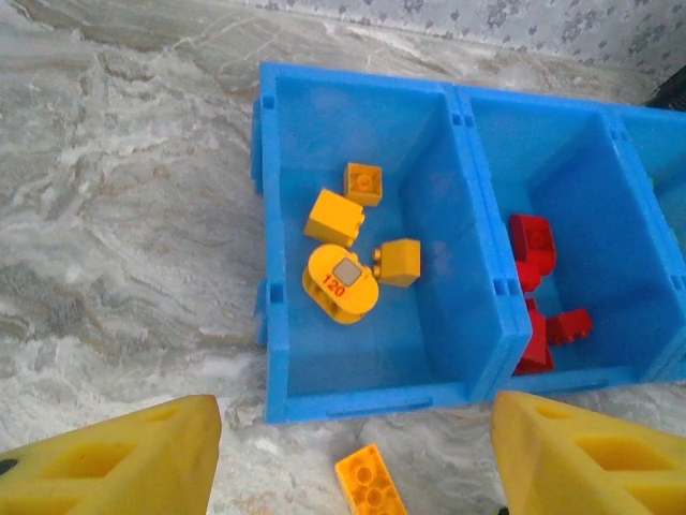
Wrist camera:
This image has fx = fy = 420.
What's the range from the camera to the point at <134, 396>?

29.5cm.

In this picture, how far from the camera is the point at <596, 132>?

37.3cm.

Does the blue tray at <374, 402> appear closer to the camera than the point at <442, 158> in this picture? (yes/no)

Yes.

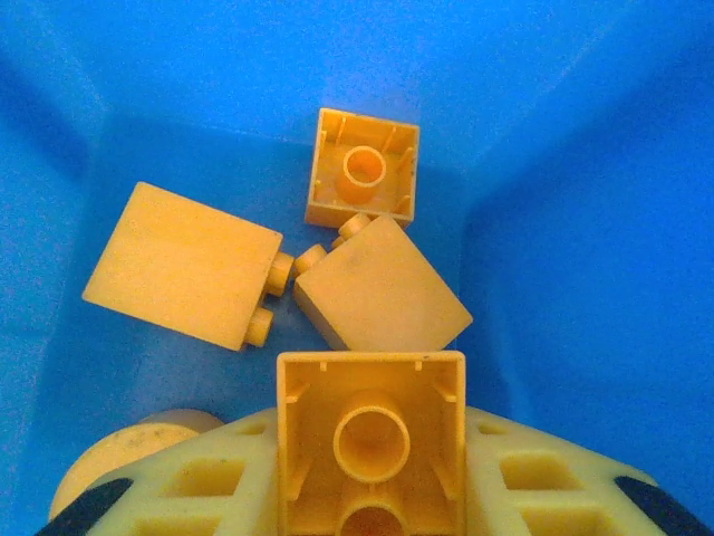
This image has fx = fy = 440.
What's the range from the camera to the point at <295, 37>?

11.8cm.

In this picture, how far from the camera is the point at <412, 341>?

12.0cm.

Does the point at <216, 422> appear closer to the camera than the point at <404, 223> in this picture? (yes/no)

Yes.

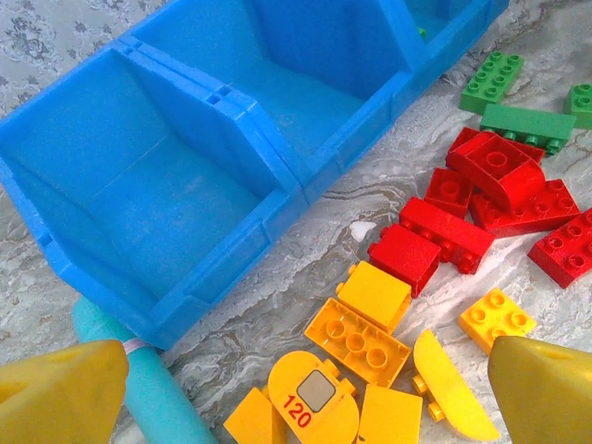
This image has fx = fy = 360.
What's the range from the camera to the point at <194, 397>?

26.3cm.

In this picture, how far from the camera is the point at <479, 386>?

22.5cm.

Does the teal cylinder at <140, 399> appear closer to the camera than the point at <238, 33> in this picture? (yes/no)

Yes.

